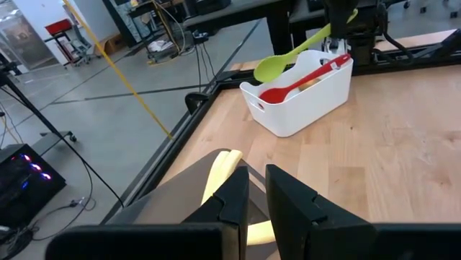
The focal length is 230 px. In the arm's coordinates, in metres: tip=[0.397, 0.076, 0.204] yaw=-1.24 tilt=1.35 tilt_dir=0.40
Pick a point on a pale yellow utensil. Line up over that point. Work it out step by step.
Pale yellow utensil: at (219, 173)
Spot straight below the gripper: below the image
Error right in the image ≈ -0.063 m
Error up in the image ≈ 0.142 m
Image right, in the arm's axes = (cos(yaw), sin(yaw)) = (cos(-1.24), sin(-1.24)) = (0.325, -0.946)
Image up, in the arm's axes = (-sin(yaw), cos(yaw)) = (0.946, 0.325)
Move = error right * image right + error up * image up = -0.063 * (0.325, -0.946) + 0.142 * (0.946, 0.325) = (0.114, 0.106) m
Goal = tip + move = (0.397, 0.076) + (0.114, 0.106) = (0.511, 0.182) m
Distance to move = sqrt(0.114^2 + 0.106^2) = 0.156 m
Lined up before the move (within 0.02 m)? 0.156 >= 0.02, so no
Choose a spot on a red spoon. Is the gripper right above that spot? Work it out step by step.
Red spoon: at (302, 78)
Spot straight below the gripper: below the image
Error right in the image ≈ 0.105 m
Error up in the image ≈ 0.391 m
Image right, in the arm's axes = (cos(yaw), sin(yaw)) = (cos(-1.24), sin(-1.24)) = (0.325, -0.946)
Image up, in the arm's axes = (-sin(yaw), cos(yaw)) = (0.946, 0.325)
Move = error right * image right + error up * image up = 0.105 * (0.325, -0.946) + 0.391 * (0.946, 0.325) = (0.404, 0.028) m
Goal = tip + move = (0.397, 0.076) + (0.404, 0.028) = (0.801, 0.104) m
Distance to move = sqrt(0.404^2 + 0.028^2) = 0.405 m
Lined up (within 0.02 m)? 0.405 >= 0.02, so no
